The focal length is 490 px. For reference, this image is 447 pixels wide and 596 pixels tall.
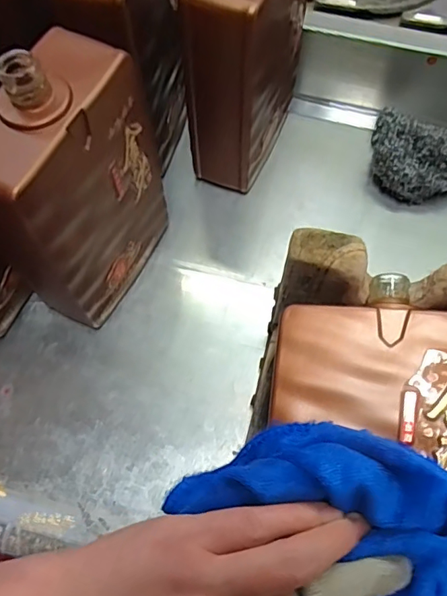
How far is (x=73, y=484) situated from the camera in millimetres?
327

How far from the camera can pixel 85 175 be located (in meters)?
0.298

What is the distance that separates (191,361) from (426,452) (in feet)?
0.629

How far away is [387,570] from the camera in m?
0.195

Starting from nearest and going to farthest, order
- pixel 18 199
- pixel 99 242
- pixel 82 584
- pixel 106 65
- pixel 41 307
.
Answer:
pixel 82 584 < pixel 18 199 < pixel 106 65 < pixel 99 242 < pixel 41 307

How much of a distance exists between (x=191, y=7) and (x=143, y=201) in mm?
115

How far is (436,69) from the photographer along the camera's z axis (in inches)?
18.44

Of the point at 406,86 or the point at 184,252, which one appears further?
the point at 406,86

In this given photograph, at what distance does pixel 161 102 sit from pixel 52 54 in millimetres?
129

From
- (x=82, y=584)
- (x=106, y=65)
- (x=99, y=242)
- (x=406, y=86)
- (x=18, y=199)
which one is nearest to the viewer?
(x=82, y=584)

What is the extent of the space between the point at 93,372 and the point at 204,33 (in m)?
0.233

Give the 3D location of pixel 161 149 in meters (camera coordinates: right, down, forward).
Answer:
(-0.051, -0.118, 0.439)

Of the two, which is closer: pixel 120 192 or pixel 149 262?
pixel 120 192

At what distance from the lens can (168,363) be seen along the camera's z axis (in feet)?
1.209

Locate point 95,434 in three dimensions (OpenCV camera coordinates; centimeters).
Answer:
(-9.2, 10.0, 34.3)

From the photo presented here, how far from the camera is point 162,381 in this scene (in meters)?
0.361

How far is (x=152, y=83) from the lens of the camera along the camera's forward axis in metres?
0.385

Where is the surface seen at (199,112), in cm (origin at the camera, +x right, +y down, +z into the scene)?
(-1.7, -13.0, 38.7)

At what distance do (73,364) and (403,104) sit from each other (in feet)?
1.242

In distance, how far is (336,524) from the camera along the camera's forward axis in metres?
0.197

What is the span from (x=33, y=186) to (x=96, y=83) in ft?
0.219

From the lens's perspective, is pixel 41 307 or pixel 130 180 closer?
pixel 130 180

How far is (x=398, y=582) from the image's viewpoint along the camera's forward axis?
196 mm
